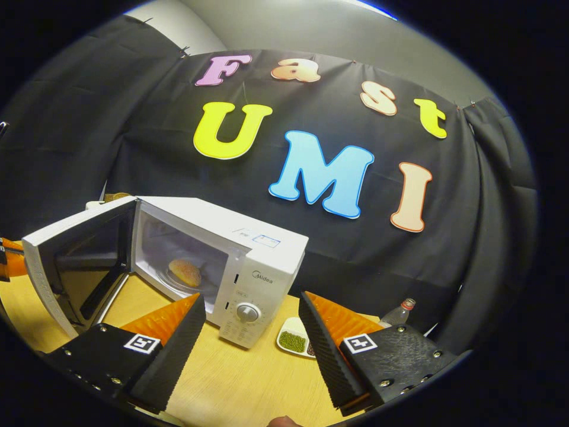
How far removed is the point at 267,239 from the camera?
1.172 feet

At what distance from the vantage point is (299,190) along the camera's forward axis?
0.72 m

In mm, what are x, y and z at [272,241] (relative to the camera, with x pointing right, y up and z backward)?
(-22, -60, -355)

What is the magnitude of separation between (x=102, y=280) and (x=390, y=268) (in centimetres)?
92.4

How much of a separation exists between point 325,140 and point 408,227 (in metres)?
0.52

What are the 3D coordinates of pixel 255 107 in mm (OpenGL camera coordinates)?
(-113, 556, -747)

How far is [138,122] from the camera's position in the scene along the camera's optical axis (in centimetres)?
73.1

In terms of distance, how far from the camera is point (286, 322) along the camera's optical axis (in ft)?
1.36

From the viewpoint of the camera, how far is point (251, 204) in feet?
2.42

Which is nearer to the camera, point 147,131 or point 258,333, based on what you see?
point 258,333

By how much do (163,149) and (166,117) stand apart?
0.23 metres

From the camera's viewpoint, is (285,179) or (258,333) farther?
(285,179)

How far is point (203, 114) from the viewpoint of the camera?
2.472ft

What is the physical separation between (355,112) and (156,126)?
3.270 ft

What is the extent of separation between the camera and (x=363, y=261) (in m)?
0.67

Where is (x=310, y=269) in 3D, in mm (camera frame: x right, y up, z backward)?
(105, -242, -701)

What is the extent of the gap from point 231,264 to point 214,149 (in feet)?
2.20

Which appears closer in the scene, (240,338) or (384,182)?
(240,338)

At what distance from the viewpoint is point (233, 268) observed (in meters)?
0.27

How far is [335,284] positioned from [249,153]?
69.2cm

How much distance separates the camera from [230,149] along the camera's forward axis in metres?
0.75
